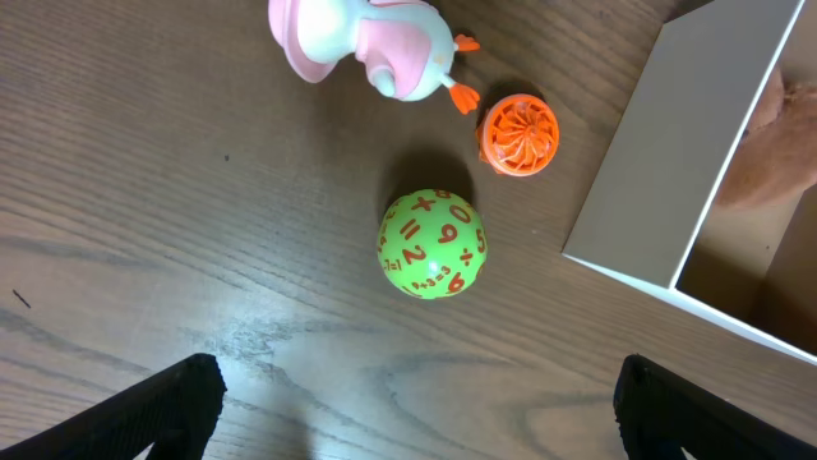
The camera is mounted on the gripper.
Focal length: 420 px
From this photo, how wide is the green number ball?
6.1 centimetres
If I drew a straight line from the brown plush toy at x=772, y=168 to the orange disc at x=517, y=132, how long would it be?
14.7 centimetres
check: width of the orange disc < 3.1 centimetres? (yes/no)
no
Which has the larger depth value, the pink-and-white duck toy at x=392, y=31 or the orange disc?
the orange disc
